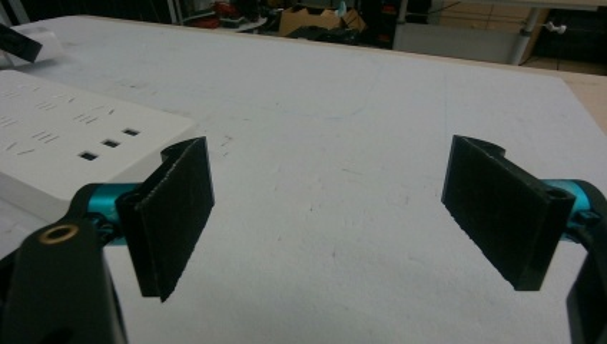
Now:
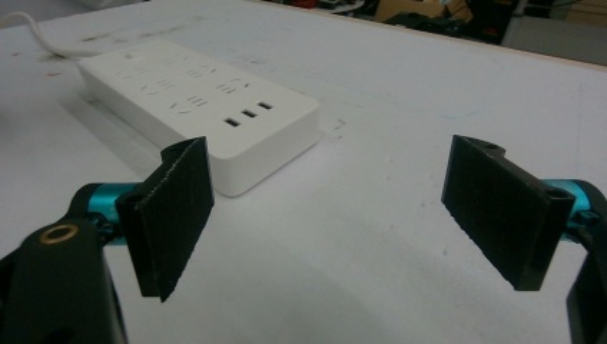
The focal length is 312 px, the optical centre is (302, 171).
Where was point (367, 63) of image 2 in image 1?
[256, 76]
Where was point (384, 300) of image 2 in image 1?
[272, 322]
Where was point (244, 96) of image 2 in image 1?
[106, 125]
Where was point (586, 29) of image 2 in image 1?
[453, 31]
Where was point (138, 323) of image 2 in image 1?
out of view
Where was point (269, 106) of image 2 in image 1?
[136, 132]
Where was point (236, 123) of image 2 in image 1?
[94, 156]
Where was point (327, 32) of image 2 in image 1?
[215, 48]
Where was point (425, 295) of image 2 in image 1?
[315, 306]
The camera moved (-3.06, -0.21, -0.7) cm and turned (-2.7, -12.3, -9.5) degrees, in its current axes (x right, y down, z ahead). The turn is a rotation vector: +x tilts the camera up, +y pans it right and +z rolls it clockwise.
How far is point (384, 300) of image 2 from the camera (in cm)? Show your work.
Match in image 1: (272, 322)
Lens distortion: small
Corrected for the turn = (272, 322) rotated by (2.7, 12.3, 9.5) degrees = (316, 302)
Shift in x = 316 − 384 = -68 px
Pixels from centre = 316 − 302 = 14 px
Depth = (focal length × move right − pixels from centre × move ahead) ÷ shift = (312 × (-3.06) − 14 × (-0.7)) ÷ (-68) = (-954.72 − (-9.8)) ÷ (-68) = -944.92 ÷ (-68) = 13.9 cm
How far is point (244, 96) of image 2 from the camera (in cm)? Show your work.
Match in image 1: (106, 125)
Lens distortion: small
Corrected for the turn = (106, 125) rotated by (2.7, 12.3, 9.5) degrees = (198, 91)
Shift in x = 198 − 244 = -46 px
Pixels from centre = 198 − 302 = -104 px
Depth = (focal length × move right − pixels from centre × move ahead) ÷ shift = (312 × (-3.06) − (-104) × (-0.7)) ÷ (-46) = (-954.72 − 72.8) ÷ (-46) = -1027.52 ÷ (-46) = 22.3 cm
